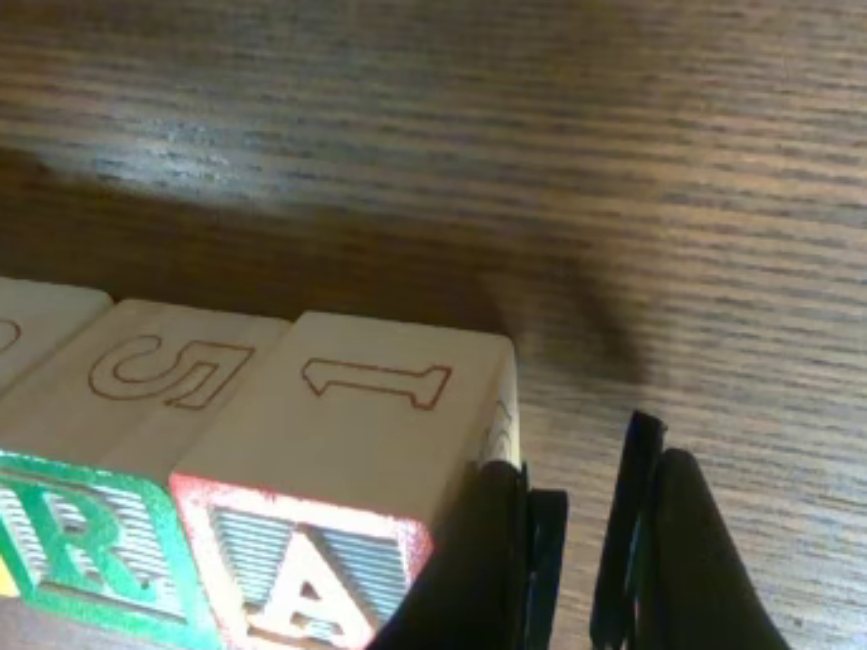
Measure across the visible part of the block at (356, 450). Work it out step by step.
Real size ~ 4.3 cm
Edge pixels: (217, 617), (456, 331)
Size in pixels = sqrt((456 - 217)**2 + (617 - 331)**2) = 373 px
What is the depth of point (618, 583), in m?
0.089
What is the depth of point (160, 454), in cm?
8.9
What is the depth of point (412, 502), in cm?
8.1
